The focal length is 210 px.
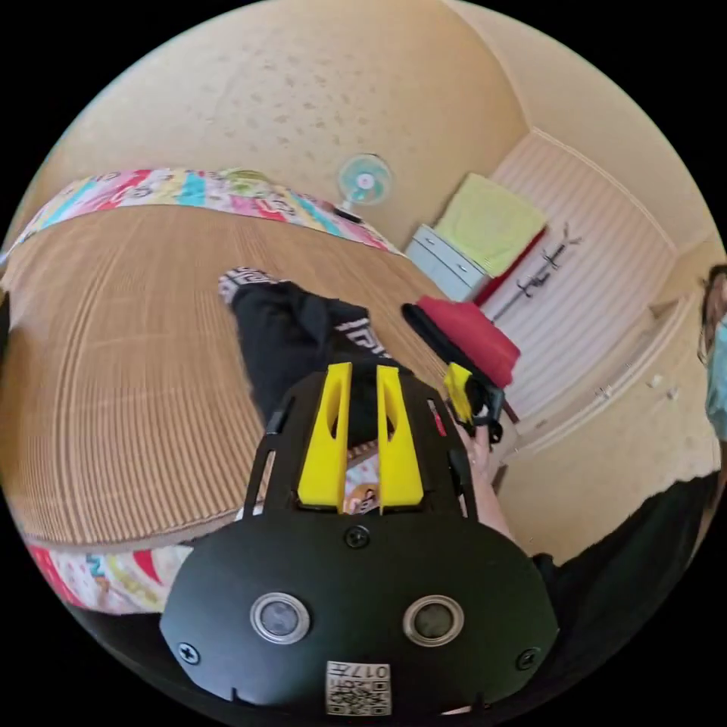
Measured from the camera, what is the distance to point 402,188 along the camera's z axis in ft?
5.226

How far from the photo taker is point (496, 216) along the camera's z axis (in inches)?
63.69

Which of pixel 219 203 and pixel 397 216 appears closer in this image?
pixel 219 203

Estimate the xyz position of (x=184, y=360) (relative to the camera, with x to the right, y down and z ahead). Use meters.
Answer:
(-0.231, -0.013, 0.210)

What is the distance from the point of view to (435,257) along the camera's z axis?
79.05 inches

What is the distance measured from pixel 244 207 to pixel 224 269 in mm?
620

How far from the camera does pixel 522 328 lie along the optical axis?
194.5cm

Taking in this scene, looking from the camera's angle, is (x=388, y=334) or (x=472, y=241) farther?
(x=472, y=241)

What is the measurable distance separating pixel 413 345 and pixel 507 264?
1984 millimetres

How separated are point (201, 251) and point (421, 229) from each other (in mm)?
2357

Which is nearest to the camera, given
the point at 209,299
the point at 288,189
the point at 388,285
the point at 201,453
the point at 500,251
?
the point at 201,453

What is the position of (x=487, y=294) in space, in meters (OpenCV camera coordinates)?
(1.309, -0.838, 2.026)

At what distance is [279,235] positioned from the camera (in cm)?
59.6

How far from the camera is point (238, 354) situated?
26.4 centimetres

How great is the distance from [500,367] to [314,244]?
2.469 ft

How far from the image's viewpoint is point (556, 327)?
5.566 ft

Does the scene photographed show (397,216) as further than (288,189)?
Yes

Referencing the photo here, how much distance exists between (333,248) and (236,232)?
0.375 meters

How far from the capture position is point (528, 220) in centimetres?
142.3

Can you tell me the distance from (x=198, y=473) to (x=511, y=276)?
2668mm

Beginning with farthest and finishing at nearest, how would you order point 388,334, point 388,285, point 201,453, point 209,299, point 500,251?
1. point 500,251
2. point 388,285
3. point 388,334
4. point 209,299
5. point 201,453

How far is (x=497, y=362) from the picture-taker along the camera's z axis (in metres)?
0.567

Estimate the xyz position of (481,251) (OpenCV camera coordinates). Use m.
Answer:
(1.183, -1.237, 1.828)
